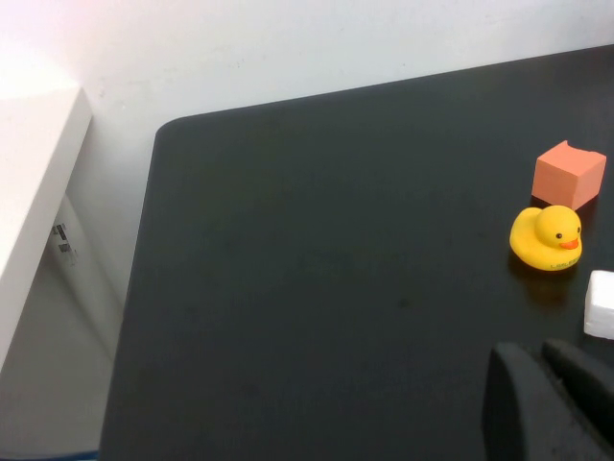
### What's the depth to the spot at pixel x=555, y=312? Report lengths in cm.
39.6

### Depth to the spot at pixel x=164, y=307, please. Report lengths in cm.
44.8

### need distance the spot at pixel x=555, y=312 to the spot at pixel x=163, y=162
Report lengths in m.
0.411

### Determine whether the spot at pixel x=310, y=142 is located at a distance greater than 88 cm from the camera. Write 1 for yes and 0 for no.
0

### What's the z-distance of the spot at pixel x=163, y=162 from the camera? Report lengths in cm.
61.9

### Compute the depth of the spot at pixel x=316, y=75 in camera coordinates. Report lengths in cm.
68.7

